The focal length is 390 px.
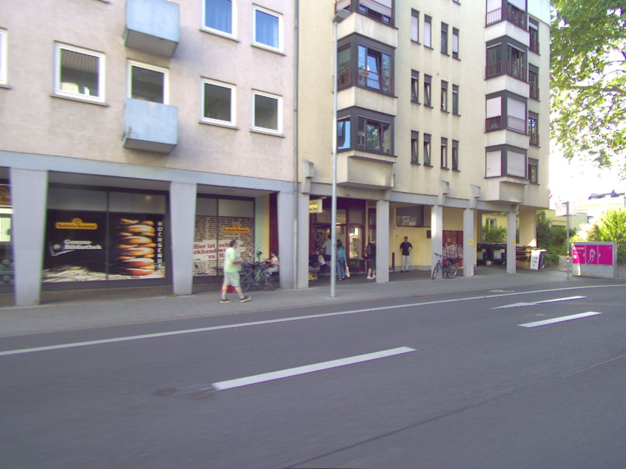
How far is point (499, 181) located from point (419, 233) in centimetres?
471

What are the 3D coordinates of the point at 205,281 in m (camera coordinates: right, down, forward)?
(-4.12, 1.75, 15.02)

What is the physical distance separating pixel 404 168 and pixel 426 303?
8426 mm

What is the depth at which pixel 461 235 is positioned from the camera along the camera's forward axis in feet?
63.0

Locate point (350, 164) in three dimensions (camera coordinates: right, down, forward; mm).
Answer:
(1433, -2524, 14394)

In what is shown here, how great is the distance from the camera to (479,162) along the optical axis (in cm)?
1963

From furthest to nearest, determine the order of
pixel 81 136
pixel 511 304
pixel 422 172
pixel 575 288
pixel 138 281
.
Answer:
pixel 422 172 > pixel 138 281 > pixel 575 288 > pixel 81 136 > pixel 511 304

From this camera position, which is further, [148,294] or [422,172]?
[422,172]

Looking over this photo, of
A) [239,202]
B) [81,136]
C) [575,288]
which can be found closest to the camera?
[81,136]

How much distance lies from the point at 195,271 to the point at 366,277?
270 inches

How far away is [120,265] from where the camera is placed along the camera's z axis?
45.3ft

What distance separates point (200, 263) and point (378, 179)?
25.2ft

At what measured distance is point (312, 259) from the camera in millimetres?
16015

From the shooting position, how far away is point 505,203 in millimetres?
20838

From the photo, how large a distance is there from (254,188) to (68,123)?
20.9ft

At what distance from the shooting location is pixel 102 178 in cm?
1286

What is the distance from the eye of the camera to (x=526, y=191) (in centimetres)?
2187

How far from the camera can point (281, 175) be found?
45.1 ft

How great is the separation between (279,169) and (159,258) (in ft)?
18.0

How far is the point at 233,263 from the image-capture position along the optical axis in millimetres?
10993

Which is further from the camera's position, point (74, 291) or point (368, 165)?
point (368, 165)

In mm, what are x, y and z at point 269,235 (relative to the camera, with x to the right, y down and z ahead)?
(-1867, 56, 16717)
